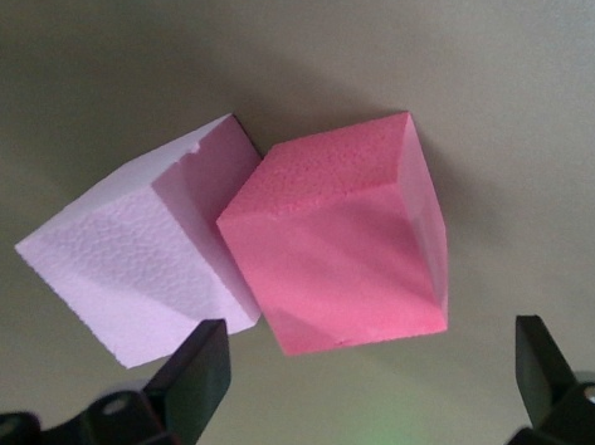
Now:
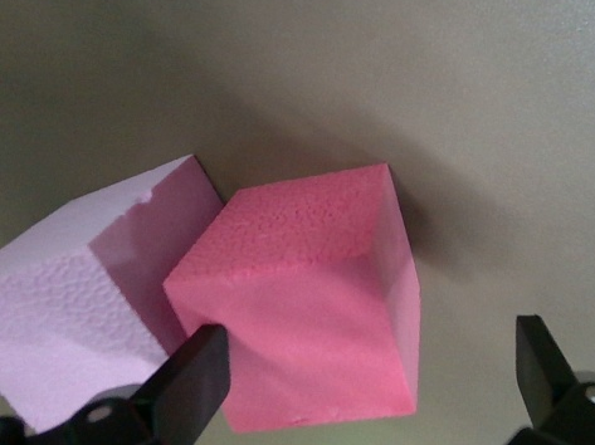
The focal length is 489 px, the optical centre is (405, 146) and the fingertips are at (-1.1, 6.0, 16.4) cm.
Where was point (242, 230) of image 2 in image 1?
[281, 176]
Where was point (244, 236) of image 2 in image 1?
[284, 180]
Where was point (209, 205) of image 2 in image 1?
[249, 160]
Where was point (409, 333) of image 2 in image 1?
[438, 261]
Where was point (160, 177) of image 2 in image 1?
[205, 133]
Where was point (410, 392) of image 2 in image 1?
[441, 312]
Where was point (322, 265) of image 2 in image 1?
[356, 196]
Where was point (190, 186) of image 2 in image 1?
[232, 142]
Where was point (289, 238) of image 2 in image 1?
[324, 177]
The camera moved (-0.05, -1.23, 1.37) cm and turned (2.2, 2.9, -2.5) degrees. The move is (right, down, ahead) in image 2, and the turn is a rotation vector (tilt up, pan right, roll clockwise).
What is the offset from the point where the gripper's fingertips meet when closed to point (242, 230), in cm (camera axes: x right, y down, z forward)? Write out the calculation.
Same point in image 1: (281, 176)
Lens distortion: small
Corrected for the turn = (281, 176) rotated by (-2.2, -2.9, 2.5) degrees = (252, 189)
Shift in y = 189 − 230 = -41 px
Pixels from centre = 189 − 146 = 43 px
Depth = (focal length × move down − pixels from centre × move ahead) ÷ shift = (489 × (-1.23) − 43 × 1.37) ÷ (-41) = (-601.47 − 58.91) ÷ (-41) = -660.38 ÷ (-41) = 16.1 cm
Right of the camera = (x − centre x) × depth ÷ focal length = (242 − 405) × 16.1 ÷ 489 = -5.4 cm
Down from the camera = (y − centre y) × depth ÷ focal length = (230 − 146) × 16.1 ÷ 489 = 2.8 cm
From the fingertips = (right, down, depth) − fingertips = (-5.4, 2.8, 16.1) − (-1.1, 6.0, 16.4) = (-4.3, -3.2, -0.3) cm
Would closing now pinch that exact spot? no
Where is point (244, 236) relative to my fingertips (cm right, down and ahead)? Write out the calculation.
Same point in image 1: (284, 180)
Lens distortion: small
Corrected for the turn = (284, 180) rotated by (-2.2, -2.9, 2.5) degrees = (255, 194)
Shift in y = 194 − 236 = -42 px
Pixels from centre = 194 − 146 = 48 px
Depth = (focal length × move down − pixels from centre × move ahead) ÷ shift = (489 × (-1.23) − 48 × 1.37) ÷ (-42) = (-601.47 − 65.76) ÷ (-42) = -667.23 ÷ (-42) = 15.9 cm
Right of the camera = (x − centre x) × depth ÷ focal length = (244 − 405) × 15.9 ÷ 489 = -5.2 cm
Down from the camera = (y − centre y) × depth ÷ focal length = (236 − 146) × 15.9 ÷ 489 = 2.9 cm
From the fingertips = (right, down, depth) − fingertips = (-5.2, 2.9, 15.9) − (-1.1, 6.0, 16.4) = (-4.1, -3.1, -0.5) cm
Would closing now pinch that exact spot? no
